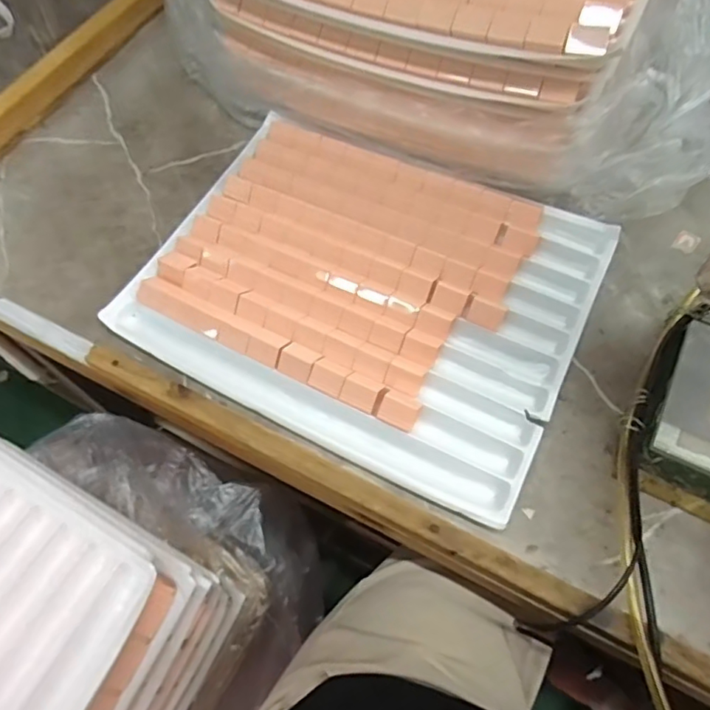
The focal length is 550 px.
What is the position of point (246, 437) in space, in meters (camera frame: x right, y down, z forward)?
(-0.087, 0.066, 0.440)

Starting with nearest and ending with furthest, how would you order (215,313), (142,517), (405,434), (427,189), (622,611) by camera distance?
(622,611) → (405,434) → (215,313) → (427,189) → (142,517)

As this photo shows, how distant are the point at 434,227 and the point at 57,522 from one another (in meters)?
0.402

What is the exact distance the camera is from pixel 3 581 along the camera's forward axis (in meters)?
0.390

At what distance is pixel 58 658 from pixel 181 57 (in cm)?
64.4

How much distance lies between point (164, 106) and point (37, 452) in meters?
0.446

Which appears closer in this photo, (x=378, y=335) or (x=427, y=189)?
(x=378, y=335)

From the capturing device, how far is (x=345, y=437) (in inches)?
17.95

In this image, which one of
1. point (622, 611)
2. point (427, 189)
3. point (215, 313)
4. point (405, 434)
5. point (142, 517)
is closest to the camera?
point (622, 611)

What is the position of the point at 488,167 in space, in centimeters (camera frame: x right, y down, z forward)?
(13.1, -18.3, 53.6)

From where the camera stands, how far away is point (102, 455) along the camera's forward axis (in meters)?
0.650

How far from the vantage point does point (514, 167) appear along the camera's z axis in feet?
1.730

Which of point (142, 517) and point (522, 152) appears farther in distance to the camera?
point (142, 517)

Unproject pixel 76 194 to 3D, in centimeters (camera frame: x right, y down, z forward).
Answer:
(-30.0, -17.3, 59.1)

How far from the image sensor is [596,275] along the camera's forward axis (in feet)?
1.668

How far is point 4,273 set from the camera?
21.63 inches

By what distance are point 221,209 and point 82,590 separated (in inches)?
14.02

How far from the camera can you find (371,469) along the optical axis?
44.7 cm

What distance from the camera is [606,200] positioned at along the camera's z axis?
1.762 feet

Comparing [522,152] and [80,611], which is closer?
[80,611]

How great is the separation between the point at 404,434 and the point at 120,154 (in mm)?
453

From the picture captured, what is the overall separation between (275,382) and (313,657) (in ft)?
0.782

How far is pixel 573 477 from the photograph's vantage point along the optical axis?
0.440 m
